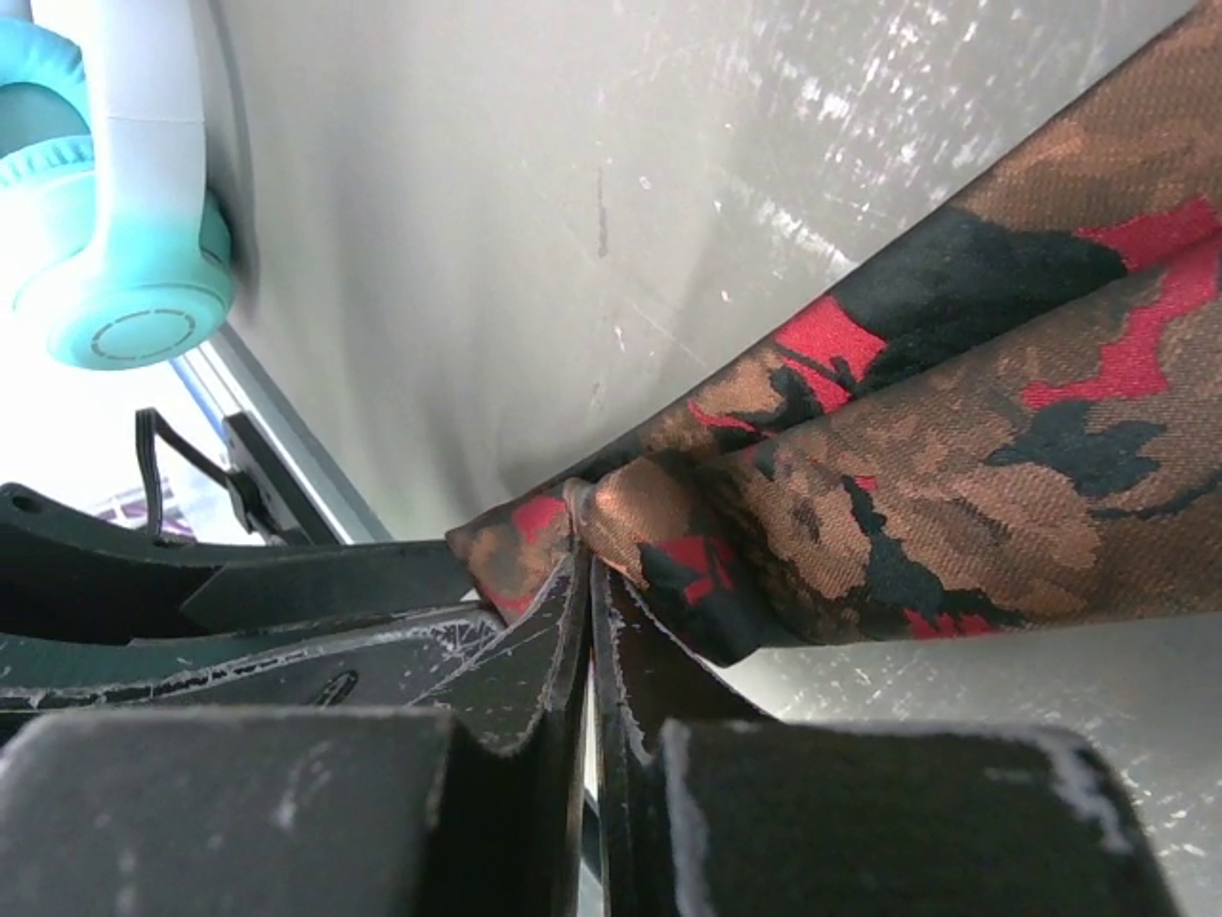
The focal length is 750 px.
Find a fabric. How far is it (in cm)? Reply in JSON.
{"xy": [974, 447], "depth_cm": 8.0}
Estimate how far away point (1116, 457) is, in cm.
6.8
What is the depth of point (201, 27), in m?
0.227
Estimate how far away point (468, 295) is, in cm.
17.1
